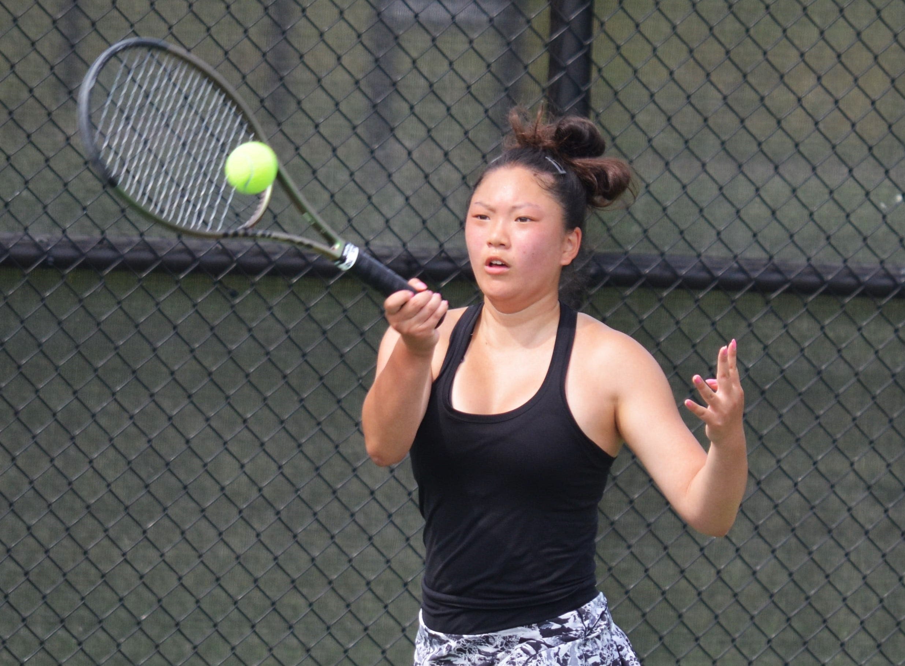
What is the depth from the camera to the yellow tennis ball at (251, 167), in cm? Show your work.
Opposite edges: (224, 167), (278, 167)
Actual size parallel to the image plane ≈ 7.2 cm
Apparent size = 278 − 224 = 54 px
Focal length ≈ 10290 px
Distance from the camera = focal length × actual size ÷ apparent size = 10290 × 7.2 ÷ 54 = 1372.0 cm
